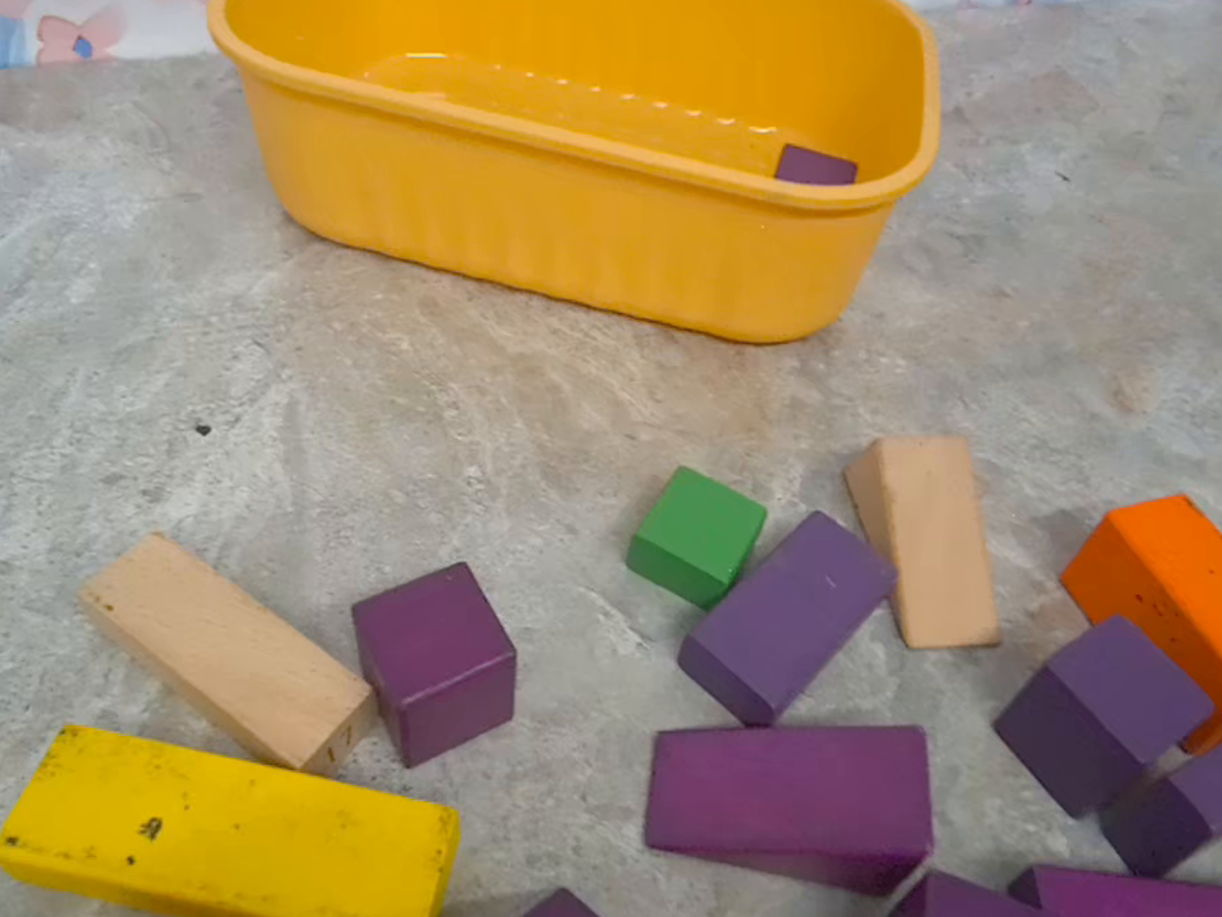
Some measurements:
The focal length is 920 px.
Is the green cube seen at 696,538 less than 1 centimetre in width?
No
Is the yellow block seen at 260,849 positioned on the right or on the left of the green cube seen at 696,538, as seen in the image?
Left
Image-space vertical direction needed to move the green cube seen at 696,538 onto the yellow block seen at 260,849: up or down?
Down
